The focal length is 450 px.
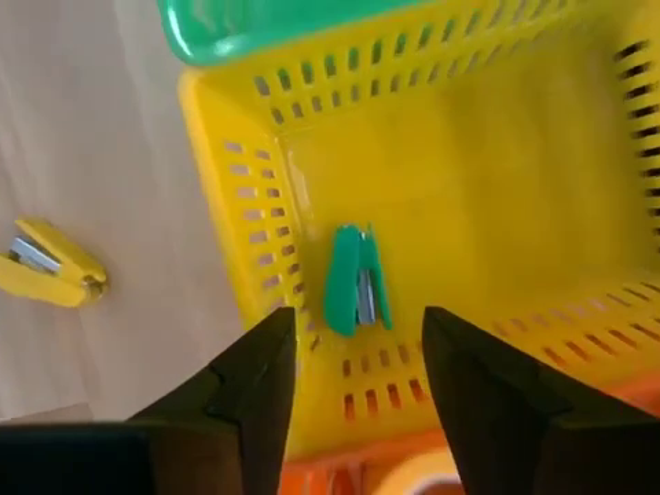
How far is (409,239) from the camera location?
17.2 cm

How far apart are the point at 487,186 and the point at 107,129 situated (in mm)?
151

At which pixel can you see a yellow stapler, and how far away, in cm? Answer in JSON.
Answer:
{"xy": [46, 264], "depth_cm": 16.5}

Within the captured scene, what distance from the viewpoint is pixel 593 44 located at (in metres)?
0.159

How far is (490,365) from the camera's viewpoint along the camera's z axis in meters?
0.075

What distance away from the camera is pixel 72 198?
7.05 inches

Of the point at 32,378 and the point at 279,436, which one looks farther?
the point at 32,378

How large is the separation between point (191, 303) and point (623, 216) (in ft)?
0.556

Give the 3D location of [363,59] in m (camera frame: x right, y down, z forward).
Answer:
(0.010, -0.056, 0.133)

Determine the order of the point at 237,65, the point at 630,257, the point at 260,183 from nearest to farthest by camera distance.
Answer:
the point at 237,65, the point at 260,183, the point at 630,257

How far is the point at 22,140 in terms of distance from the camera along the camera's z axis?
0.178 metres

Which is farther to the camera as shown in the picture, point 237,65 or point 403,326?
point 403,326

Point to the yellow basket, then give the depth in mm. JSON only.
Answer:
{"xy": [521, 206], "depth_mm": 170}

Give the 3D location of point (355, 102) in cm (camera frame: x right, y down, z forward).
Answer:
(0.9, -5.3, 16.3)

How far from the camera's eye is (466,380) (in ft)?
0.265

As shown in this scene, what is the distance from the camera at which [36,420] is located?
18.6 cm

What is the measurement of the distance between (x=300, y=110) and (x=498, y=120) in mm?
74

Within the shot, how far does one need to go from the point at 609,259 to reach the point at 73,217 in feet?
0.694

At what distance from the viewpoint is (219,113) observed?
0.127 metres
